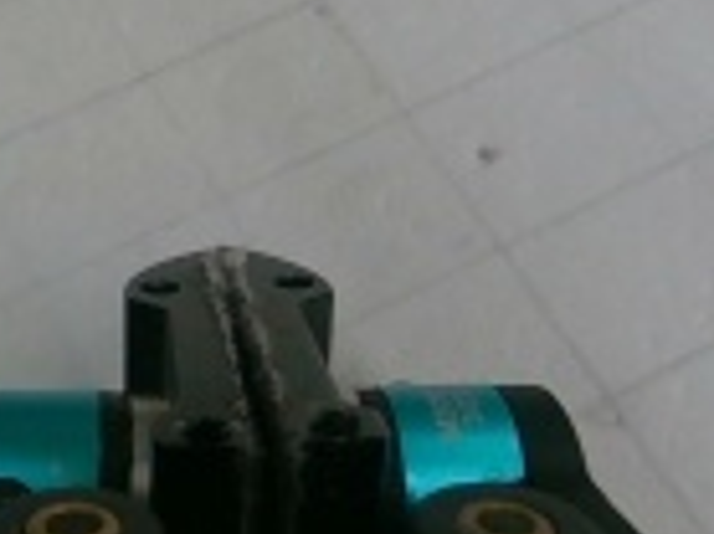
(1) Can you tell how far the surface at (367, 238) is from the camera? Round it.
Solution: 0.13 meters.
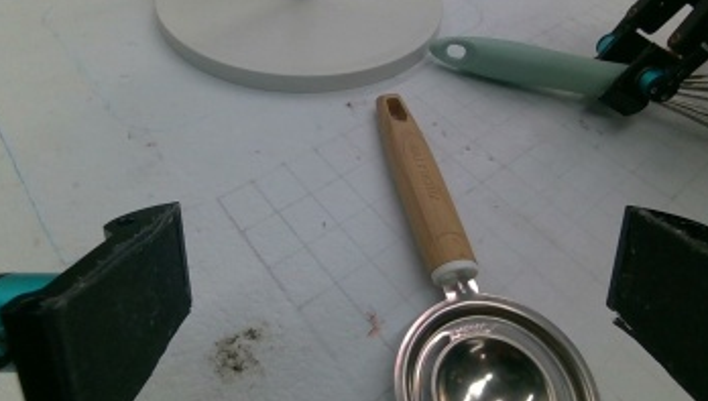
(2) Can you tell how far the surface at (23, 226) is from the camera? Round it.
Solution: 0.20 meters.
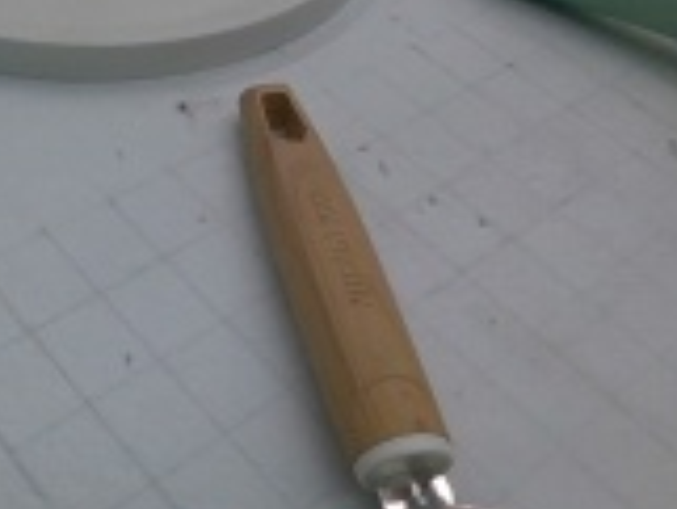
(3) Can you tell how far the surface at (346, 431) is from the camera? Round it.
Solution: 0.19 meters.
